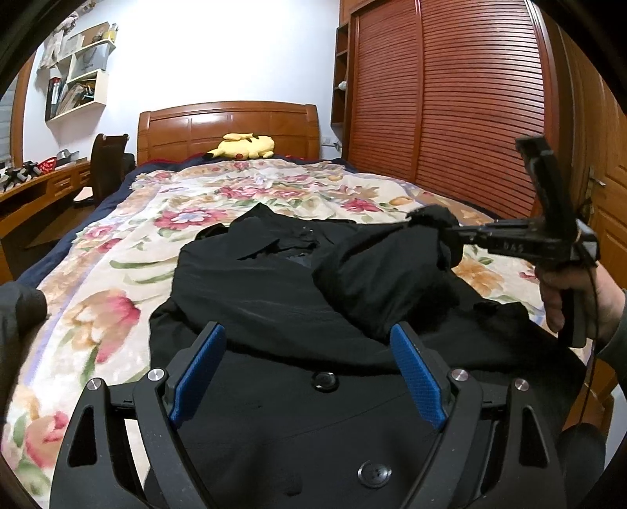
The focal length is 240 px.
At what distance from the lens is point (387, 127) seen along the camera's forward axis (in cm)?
117.3

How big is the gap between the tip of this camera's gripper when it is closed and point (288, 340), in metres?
0.09

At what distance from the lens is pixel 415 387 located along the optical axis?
3.07 inches

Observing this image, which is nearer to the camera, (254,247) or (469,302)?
(469,302)

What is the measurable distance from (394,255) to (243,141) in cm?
149.6

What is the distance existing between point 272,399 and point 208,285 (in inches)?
6.18

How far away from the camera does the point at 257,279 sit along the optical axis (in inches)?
11.78

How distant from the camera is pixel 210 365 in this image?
0.09 m

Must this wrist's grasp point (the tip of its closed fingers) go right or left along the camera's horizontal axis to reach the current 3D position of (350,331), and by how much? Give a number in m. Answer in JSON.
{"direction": "right", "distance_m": 0.044}

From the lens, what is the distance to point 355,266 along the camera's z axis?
0.25m

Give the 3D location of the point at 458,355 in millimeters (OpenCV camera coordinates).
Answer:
(143, 87, 185)

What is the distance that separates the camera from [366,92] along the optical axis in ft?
4.10

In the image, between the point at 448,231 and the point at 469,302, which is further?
the point at 469,302

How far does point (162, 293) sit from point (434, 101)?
4.108ft

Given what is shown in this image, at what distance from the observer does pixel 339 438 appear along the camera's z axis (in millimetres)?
144

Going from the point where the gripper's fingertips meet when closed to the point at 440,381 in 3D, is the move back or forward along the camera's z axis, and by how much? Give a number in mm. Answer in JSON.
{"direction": "back", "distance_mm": 65}

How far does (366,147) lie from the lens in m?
1.40

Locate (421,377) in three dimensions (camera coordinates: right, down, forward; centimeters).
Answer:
(4.2, 4.2, 7.4)

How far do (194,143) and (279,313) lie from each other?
5.353 feet

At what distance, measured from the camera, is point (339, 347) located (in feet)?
0.70

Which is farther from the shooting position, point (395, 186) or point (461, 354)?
point (395, 186)

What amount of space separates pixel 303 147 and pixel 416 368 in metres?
1.88

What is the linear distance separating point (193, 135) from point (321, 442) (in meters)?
1.79

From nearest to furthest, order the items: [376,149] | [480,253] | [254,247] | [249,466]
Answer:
[249,466], [254,247], [480,253], [376,149]

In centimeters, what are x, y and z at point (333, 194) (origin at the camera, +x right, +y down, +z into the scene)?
(9.1, -24.3, 82.6)

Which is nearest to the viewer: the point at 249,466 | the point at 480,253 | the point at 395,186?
the point at 249,466

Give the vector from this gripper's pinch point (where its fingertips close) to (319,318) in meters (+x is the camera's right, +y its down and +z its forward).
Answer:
(0.013, 0.021, 0.114)
